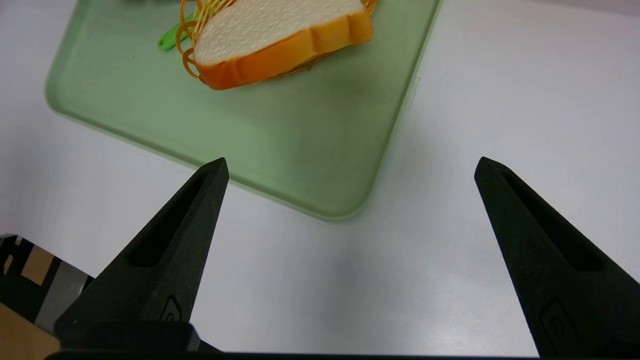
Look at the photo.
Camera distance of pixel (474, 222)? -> Roughly 25 centimeters.
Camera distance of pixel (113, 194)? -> Roughly 33 centimeters.
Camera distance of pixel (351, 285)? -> Roughly 27 centimeters.
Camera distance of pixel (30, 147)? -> Roughly 37 centimeters.
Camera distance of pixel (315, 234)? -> Roughly 28 centimeters.
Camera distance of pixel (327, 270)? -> Roughly 27 centimeters.
